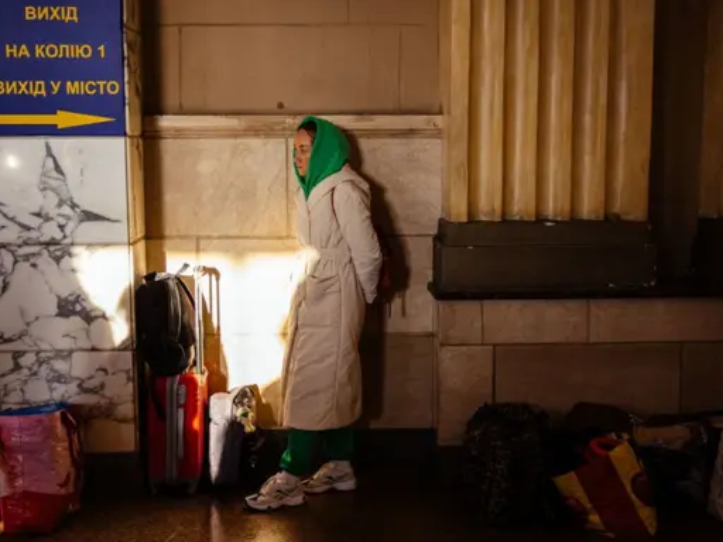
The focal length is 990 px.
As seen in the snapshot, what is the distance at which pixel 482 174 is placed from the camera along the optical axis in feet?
16.0

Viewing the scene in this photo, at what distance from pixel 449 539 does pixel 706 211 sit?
226 centimetres

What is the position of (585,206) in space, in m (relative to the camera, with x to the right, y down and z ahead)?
(1.10, -0.32, 4.88)

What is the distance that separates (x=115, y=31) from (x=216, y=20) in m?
0.66

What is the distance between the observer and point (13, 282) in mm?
4754

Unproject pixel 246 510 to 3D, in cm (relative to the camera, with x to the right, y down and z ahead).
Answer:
(-54, 113, 466)

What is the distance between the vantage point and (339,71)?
5157 millimetres

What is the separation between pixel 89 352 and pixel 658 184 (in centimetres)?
309

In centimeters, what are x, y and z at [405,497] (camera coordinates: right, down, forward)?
(22, 111, 484)

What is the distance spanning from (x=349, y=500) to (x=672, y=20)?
2.99 metres

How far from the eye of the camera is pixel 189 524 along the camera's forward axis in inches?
177

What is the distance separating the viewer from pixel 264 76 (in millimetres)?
5160

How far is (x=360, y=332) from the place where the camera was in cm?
494

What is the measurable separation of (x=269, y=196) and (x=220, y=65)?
73 centimetres

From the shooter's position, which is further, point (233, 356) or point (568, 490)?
point (233, 356)

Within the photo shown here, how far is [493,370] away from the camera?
15.9 ft

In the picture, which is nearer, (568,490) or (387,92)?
(568,490)

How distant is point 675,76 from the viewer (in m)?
5.24

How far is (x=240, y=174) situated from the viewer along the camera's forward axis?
202 inches

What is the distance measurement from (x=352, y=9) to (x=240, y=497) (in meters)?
2.54
